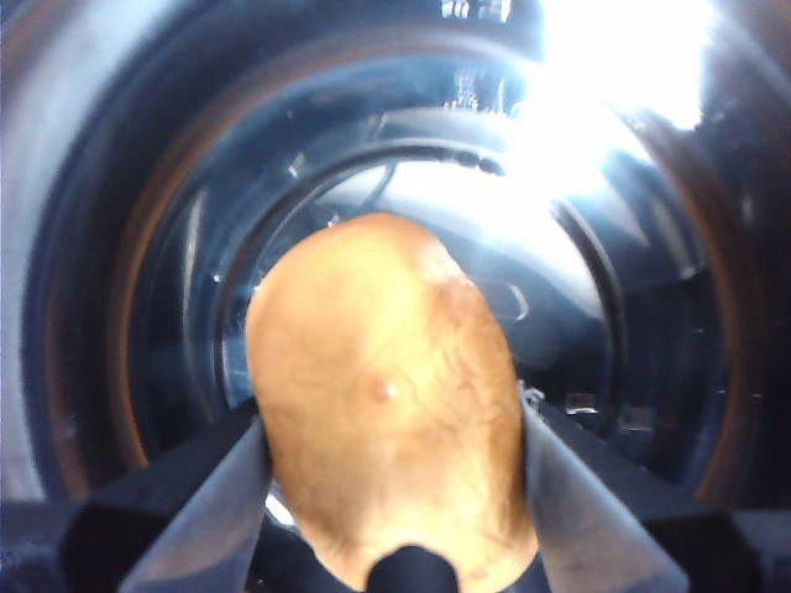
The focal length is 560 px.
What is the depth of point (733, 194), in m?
0.133
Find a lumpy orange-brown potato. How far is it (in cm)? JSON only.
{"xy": [380, 365], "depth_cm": 10.1}
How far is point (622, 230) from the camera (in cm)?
16.2
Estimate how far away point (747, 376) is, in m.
0.143
